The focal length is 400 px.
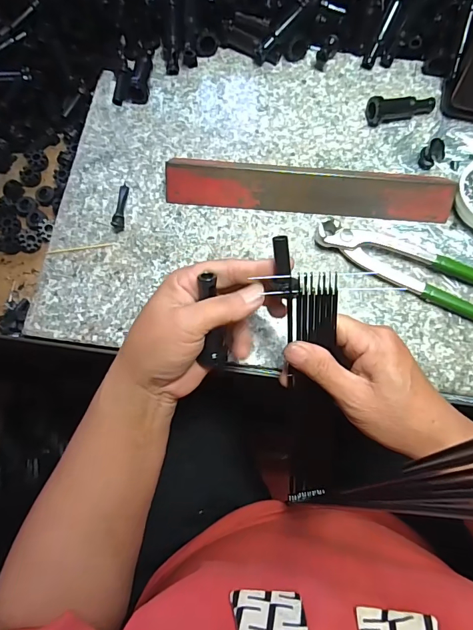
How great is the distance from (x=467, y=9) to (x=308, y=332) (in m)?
0.38

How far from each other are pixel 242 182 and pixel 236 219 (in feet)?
0.11

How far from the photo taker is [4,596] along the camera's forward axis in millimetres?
271

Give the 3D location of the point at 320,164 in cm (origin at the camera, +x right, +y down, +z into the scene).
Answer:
(8.3, -14.9, 39.7)

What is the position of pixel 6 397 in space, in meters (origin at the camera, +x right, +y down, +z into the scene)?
(-0.619, 0.224, 1.084)

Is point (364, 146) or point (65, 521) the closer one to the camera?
point (65, 521)

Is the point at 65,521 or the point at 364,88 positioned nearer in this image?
the point at 65,521

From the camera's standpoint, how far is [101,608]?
0.28 meters

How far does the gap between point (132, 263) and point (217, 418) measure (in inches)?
7.97

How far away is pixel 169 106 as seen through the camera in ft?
1.37

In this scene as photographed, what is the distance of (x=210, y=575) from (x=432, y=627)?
0.12 meters

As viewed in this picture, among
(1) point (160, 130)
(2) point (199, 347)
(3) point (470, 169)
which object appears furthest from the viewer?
(1) point (160, 130)

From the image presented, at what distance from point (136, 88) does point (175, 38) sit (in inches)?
2.78

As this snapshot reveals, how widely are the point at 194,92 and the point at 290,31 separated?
0.12 metres

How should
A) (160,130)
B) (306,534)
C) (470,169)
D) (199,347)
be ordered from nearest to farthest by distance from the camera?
(199,347), (306,534), (470,169), (160,130)

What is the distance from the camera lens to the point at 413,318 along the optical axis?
349 millimetres

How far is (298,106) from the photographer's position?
0.42 m

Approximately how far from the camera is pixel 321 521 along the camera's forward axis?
14.03 inches

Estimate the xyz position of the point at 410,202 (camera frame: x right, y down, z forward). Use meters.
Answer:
(0.160, -0.104, 0.370)

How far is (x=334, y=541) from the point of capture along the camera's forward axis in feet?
1.02

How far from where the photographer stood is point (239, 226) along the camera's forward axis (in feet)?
1.23

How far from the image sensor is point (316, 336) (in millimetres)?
275

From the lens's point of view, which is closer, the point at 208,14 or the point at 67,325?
the point at 67,325
